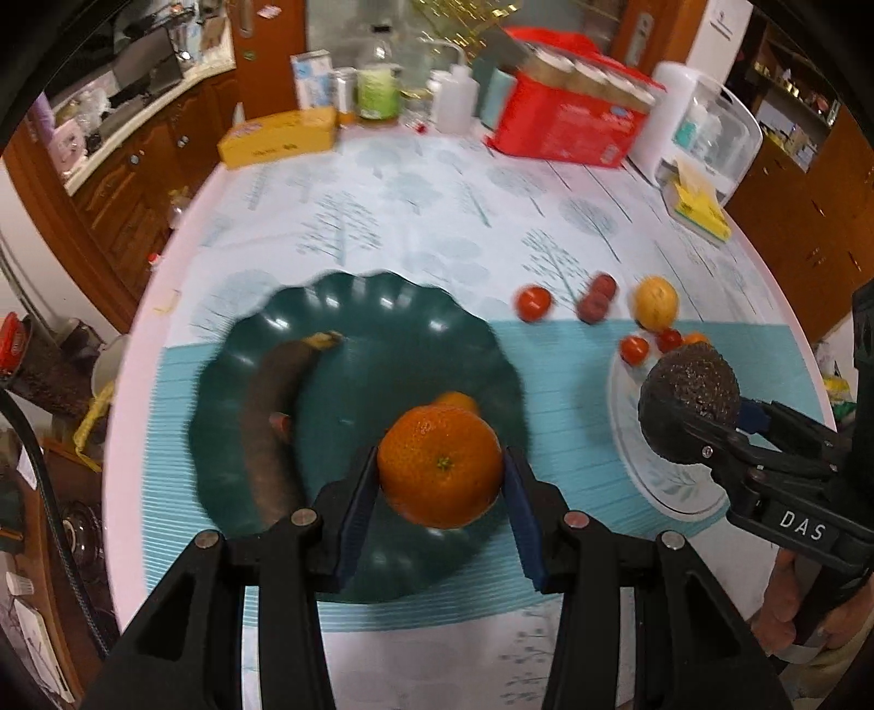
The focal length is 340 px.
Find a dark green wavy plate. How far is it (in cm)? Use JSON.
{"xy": [411, 346], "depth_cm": 25.8}
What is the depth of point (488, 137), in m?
0.457
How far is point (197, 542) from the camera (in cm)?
6.0
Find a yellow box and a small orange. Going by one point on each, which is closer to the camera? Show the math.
Yellow box: at (265, 139), depth ~ 36.2 cm
Small orange: at (441, 462), depth ~ 10.3 cm
Compare the depths: 10.3 < 36.2
Closer to the camera: small orange
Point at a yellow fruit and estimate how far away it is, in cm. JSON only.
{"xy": [656, 301], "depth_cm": 27.3}
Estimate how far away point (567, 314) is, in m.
0.301
